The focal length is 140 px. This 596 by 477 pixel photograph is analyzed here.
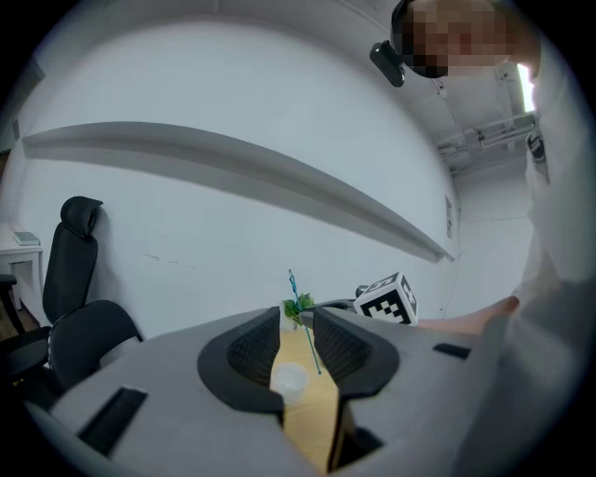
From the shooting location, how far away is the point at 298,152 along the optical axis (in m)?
0.512

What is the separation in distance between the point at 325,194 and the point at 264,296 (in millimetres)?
611

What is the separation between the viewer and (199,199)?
52.1cm

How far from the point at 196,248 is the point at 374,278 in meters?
1.057

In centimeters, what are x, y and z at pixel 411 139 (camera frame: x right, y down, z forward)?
(110.9, -97.5, 98.6)

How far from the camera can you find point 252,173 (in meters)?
0.603

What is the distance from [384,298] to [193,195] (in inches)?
28.19

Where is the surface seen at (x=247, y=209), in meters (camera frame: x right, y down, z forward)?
(-0.226, -0.129, 0.595)

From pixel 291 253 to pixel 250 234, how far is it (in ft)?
0.693

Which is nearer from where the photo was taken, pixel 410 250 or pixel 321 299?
pixel 321 299

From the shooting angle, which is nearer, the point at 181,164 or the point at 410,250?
the point at 181,164

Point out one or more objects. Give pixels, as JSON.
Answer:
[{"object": "cup", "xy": [291, 378]}]

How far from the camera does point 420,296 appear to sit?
1.214m

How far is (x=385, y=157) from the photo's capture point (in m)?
0.748

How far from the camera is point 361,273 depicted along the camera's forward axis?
33.00 inches

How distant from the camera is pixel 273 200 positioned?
63.9cm

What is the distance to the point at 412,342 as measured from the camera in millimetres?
43

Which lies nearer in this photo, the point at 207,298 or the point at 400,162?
the point at 207,298
